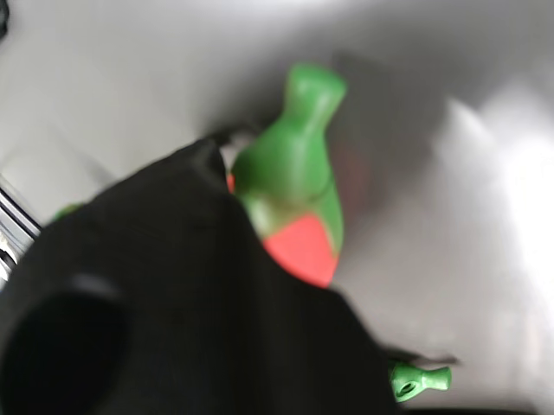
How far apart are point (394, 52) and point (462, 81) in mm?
19

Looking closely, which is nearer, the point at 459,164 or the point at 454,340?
the point at 459,164

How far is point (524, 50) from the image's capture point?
0.063 metres

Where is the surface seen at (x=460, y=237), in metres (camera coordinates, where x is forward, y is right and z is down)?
(0.106, 0.061, 0.009)

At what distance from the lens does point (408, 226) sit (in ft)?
0.376

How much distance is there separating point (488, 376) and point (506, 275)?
3.48 inches

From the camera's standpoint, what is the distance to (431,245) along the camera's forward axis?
0.113 meters

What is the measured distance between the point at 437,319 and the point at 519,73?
105 mm

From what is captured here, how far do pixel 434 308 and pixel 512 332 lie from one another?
4.2cm

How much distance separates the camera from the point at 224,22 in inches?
3.85

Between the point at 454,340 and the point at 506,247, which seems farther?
the point at 454,340

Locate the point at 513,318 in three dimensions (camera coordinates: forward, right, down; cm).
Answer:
(11.7, 9.9, 4.4)

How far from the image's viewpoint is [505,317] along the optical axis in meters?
0.119

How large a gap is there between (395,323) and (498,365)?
66mm

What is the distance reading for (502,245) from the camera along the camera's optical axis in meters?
0.099

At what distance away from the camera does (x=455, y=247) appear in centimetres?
10.9

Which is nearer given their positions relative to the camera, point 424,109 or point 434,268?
point 424,109

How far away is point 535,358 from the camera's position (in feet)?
0.422

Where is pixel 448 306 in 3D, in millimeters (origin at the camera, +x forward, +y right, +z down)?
(128, 71, 38)

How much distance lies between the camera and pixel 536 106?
70 millimetres
